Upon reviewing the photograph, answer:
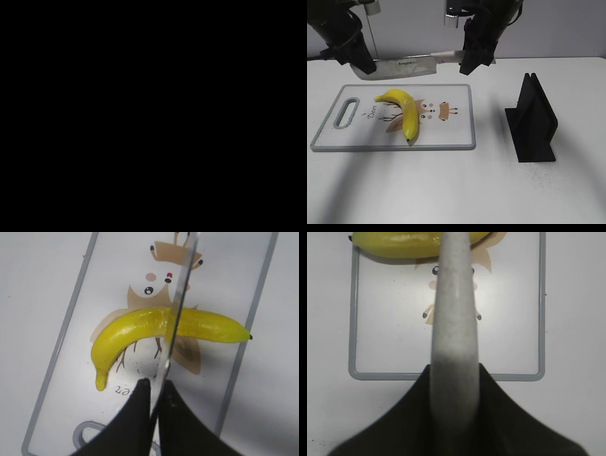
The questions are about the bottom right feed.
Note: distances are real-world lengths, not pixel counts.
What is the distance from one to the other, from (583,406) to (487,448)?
0.804 ft

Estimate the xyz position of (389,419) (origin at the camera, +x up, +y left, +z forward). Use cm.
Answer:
(-2.6, 2.1, 7.2)

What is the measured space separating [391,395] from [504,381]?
131mm

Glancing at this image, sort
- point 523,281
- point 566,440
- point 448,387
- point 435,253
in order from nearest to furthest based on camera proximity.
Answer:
1. point 566,440
2. point 448,387
3. point 435,253
4. point 523,281

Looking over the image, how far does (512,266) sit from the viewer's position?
267 millimetres

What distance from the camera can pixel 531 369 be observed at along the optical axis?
0.870ft

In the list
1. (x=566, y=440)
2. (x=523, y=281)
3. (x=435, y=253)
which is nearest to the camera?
(x=566, y=440)

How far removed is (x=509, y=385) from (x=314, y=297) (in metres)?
0.243

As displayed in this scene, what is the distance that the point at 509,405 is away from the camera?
0.080 metres

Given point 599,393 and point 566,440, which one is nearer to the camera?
point 566,440

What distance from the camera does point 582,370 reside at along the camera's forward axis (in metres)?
0.272

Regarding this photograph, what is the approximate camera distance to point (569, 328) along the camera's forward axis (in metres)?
0.272

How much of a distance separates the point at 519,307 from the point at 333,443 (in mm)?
262

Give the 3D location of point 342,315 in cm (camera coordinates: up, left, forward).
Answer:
(2.2, 12.9, 26.0)

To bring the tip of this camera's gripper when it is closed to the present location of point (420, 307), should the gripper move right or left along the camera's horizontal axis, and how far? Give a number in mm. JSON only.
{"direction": "left", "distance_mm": 41}

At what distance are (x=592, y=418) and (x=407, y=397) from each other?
26.8 centimetres

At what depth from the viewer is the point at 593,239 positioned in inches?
10.70

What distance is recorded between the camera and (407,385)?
263 mm

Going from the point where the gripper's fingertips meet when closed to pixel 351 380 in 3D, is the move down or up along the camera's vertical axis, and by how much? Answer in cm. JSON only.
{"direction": "down", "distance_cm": 2.5}

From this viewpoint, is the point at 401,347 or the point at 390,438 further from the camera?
the point at 401,347

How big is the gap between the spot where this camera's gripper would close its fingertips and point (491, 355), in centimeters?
14.8

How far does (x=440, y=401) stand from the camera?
0.271ft

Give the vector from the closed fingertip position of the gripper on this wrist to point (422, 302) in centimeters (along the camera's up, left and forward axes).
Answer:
(6.2, 3.8, 14.0)

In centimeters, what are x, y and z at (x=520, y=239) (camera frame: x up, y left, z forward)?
(11.1, -7.3, 26.8)

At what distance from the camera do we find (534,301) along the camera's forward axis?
26.8cm

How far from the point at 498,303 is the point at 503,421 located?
0.207m

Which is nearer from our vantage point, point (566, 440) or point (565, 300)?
point (566, 440)
